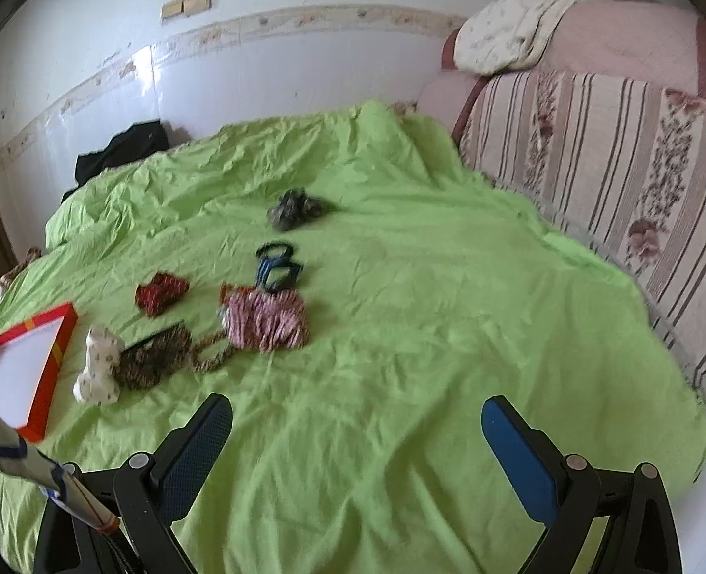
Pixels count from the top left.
From the viewpoint of this photo, the surface at column 379, row 289 is 0.34 m away.
From the viewpoint of this photo, the surface at column 289, row 310 is 0.29 m away.
From the viewpoint of this photo, the surface at column 178, row 329 is 0.28 m away.
From the viewpoint of this photo, the surface at column 194, row 518 is 0.14 m away.
From the viewpoint of this photo, the surface at column 595, row 169 is 0.30 m away.
From the viewpoint of this photo, the surface at column 495, row 337 is 0.26 m away.
The camera sees the surface at column 475, row 221 at a depth of 0.46 m.
Going straight from the surface at column 289, row 310 to the surface at column 475, row 221 covers 0.34 m.
